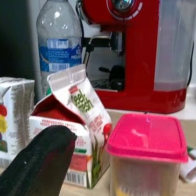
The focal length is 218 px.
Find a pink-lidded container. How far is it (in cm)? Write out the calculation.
Pixel: (146, 164)
Edges: (110, 162), (180, 170)
Apparent size = sqrt((180 - 110)^2 + (170 - 162)^2) = 70 px
Real size ≈ 5.3 cm
Distance = focal length * real size / apparent size = 218 * 5.3 / 70 = 16.5 cm
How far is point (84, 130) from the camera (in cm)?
19.1
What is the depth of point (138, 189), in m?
0.172
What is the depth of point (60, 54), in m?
0.289
